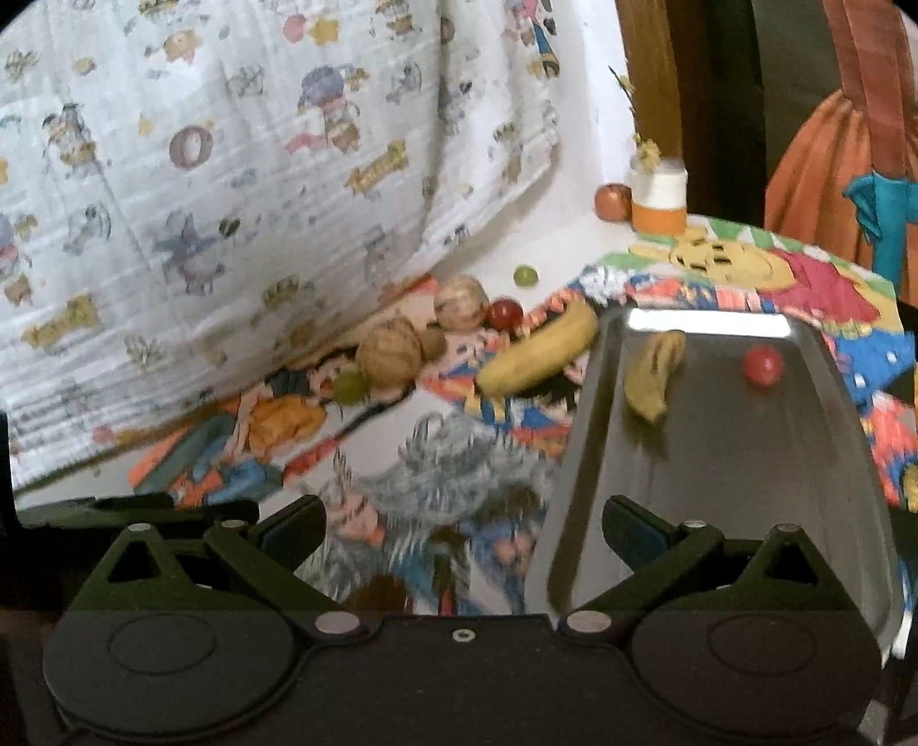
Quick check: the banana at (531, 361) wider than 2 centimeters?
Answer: Yep.
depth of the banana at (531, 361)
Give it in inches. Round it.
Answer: 12 inches.
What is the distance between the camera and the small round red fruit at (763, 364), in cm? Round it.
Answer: 25 centimeters.
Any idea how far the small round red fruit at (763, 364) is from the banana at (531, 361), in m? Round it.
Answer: 0.17 meters.
